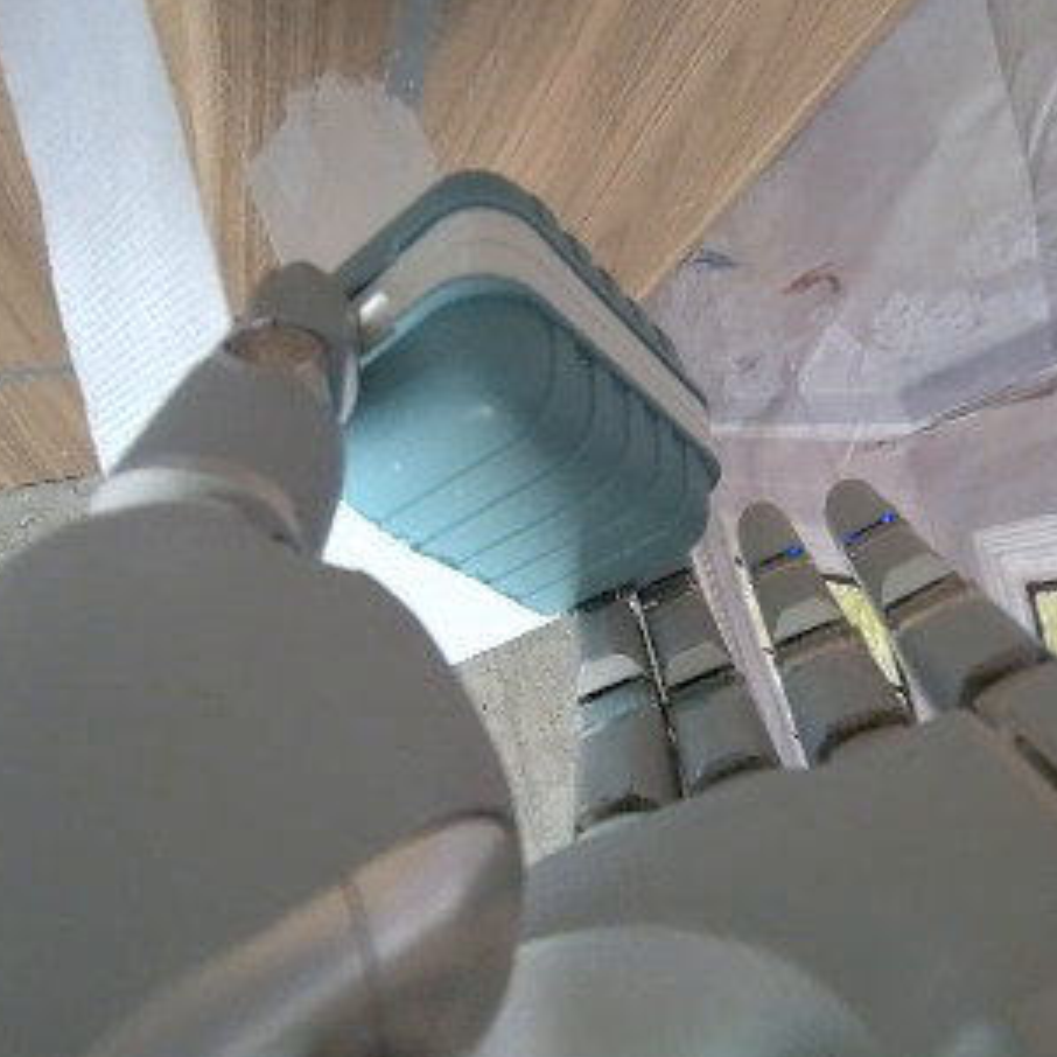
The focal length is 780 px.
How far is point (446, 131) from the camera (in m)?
0.39
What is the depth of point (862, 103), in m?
0.45
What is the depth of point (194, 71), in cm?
31.3
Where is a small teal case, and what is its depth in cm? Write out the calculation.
Pixel: (526, 470)
Edges: (352, 255), (655, 576)
Span in the image = √((655 − 352)² + (576 − 255)²) = 441 px
Real span ≈ 7.6 cm
Depth = focal length × real span ÷ span in the image = 780 × 7.6 ÷ 441 = 13.4 cm
